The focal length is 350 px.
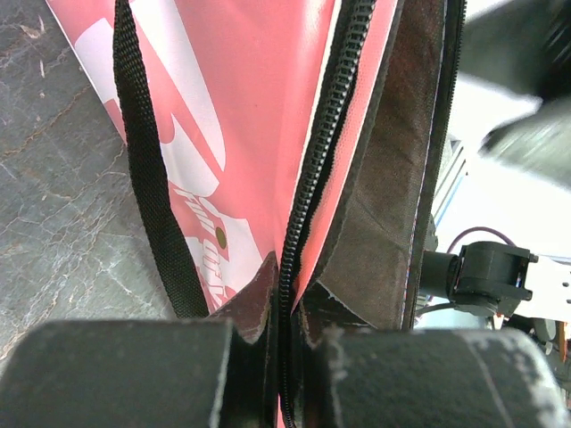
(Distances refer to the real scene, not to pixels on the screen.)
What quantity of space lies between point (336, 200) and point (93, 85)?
178 mm

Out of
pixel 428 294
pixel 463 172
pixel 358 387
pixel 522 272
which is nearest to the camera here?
pixel 358 387

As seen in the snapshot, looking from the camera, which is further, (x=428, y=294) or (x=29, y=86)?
(x=428, y=294)

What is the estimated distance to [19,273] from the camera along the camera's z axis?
0.18 m

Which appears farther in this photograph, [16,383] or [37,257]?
[37,257]

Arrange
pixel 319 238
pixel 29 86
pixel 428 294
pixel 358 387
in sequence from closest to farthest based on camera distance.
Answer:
pixel 358 387 → pixel 319 238 → pixel 29 86 → pixel 428 294

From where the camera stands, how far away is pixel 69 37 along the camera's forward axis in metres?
0.19

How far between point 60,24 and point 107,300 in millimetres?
156

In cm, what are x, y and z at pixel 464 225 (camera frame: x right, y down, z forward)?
(35.4, 2.0, 71.1)

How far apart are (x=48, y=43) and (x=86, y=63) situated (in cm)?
1.9

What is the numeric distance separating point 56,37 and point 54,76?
0.02 metres

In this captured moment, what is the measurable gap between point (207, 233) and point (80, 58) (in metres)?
0.12

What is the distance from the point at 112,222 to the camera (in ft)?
0.69

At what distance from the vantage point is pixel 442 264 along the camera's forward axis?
0.46 meters

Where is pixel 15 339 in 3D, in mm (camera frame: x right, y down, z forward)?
(-142, 64, 179)

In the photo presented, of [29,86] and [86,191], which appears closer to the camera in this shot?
[29,86]

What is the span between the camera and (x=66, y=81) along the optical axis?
188 millimetres

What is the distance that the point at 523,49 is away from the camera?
169 mm

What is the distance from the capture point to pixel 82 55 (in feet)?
0.62

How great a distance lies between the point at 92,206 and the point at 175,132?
2.71 inches

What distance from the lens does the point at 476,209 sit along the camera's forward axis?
29.66 inches

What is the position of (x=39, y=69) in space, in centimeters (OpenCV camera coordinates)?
(-13.0, -7.5, 17.9)

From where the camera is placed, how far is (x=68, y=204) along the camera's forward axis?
0.19 metres
